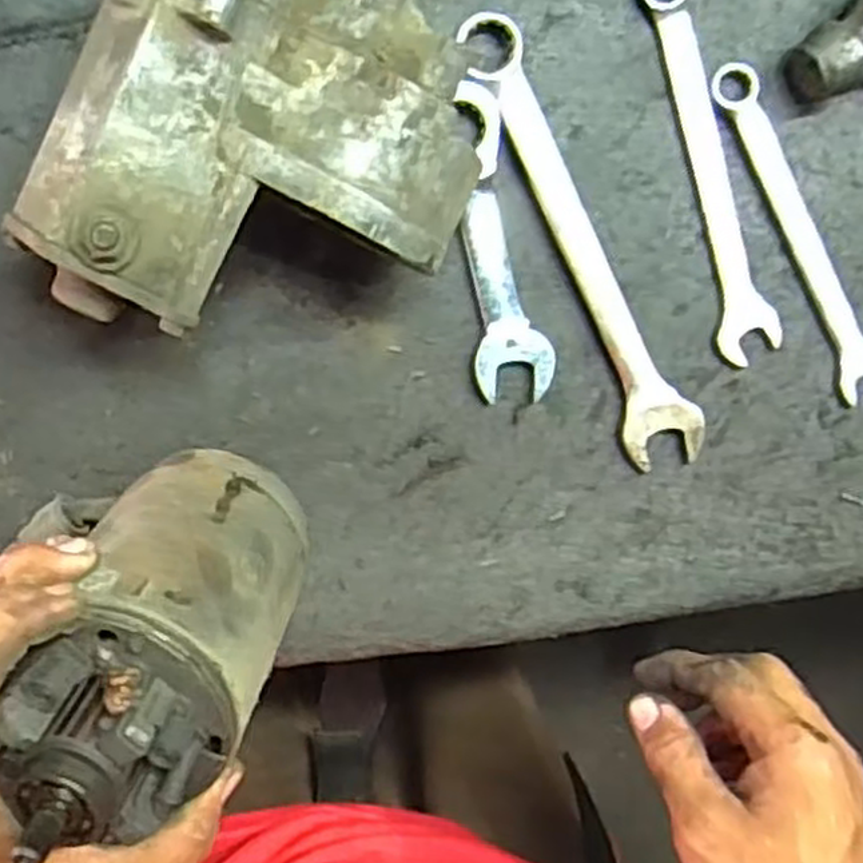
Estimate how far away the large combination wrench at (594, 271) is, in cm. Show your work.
Opposite edges: (504, 14), (687, 462)
Actual size parallel to the image plane ≈ 20.4 cm
Size in the image = √((687 - 504)² + (462 - 14)²) = 484 px
Focal length ≈ 960 px
Distance = focal length × actual size / size in the image = 960 × 20.4 / 484 = 40.5 cm
